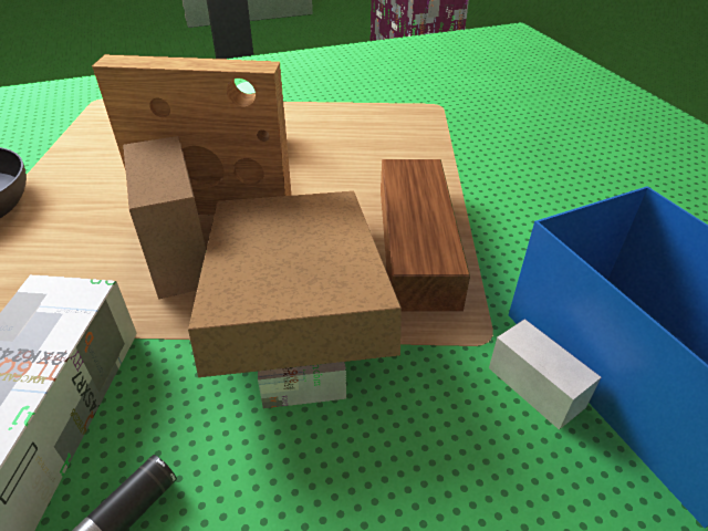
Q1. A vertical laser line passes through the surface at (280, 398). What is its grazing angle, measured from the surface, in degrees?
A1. 0

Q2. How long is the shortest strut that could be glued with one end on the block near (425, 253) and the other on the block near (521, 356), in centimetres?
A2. 5

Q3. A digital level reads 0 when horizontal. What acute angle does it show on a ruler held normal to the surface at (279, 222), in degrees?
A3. 77

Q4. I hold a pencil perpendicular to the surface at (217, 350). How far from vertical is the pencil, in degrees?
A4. 77

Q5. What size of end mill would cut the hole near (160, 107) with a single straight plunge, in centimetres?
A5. 2

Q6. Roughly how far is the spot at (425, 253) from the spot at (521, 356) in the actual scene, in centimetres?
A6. 11

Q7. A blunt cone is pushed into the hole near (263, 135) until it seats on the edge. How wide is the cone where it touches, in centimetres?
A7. 1

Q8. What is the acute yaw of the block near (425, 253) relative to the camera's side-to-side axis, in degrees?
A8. 90

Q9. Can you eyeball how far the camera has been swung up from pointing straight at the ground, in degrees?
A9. 49

